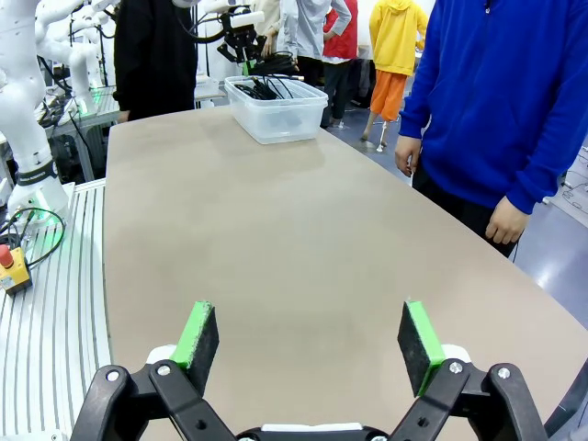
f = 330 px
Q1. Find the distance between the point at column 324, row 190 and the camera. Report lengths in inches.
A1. Depth: 25.2 inches.

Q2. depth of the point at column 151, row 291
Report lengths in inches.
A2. The depth is 16.1 inches.

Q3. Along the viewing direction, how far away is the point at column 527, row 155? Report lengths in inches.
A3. The point at column 527, row 155 sits about 22.0 inches away.

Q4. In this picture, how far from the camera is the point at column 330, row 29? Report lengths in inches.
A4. 80.6 inches from the camera.

